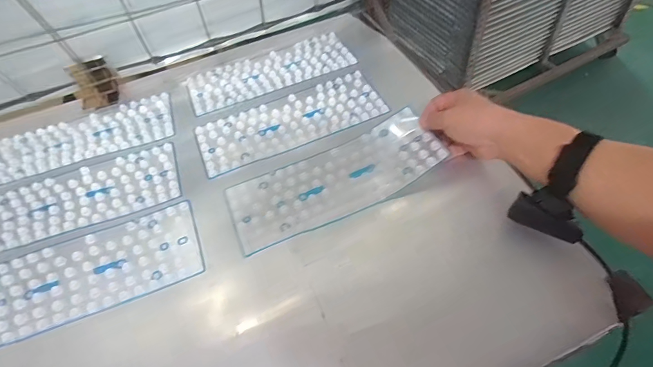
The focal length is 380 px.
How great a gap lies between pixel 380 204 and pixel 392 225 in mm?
35

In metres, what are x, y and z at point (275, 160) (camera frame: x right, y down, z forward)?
(-0.070, -0.031, 0.525)

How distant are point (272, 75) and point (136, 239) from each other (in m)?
0.325

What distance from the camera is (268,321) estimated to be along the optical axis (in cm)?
39.9

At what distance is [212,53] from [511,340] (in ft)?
1.970

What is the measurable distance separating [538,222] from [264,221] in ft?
1.012

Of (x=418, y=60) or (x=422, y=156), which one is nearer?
(x=422, y=156)

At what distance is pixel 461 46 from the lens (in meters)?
1.465

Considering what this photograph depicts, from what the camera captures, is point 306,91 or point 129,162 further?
point 306,91

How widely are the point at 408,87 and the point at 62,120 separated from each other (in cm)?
55.3

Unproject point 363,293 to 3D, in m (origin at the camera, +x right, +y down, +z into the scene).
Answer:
(0.039, 0.114, 0.397)

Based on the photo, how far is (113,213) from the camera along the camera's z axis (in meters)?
0.496

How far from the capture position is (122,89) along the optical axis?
662mm

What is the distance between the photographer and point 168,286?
1.422 ft

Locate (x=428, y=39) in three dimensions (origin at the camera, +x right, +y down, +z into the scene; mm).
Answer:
(432, -609, 1597)

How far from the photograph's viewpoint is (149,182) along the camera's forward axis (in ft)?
1.715

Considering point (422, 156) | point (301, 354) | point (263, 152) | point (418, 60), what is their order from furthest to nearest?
point (418, 60) > point (263, 152) > point (422, 156) > point (301, 354)

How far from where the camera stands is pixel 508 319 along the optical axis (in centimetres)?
36.9

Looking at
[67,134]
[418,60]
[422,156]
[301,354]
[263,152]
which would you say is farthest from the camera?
[418,60]

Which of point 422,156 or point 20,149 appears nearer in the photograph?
point 422,156

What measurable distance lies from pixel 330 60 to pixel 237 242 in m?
0.350

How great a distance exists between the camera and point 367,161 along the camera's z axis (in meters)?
0.504

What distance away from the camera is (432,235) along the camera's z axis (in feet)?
1.389
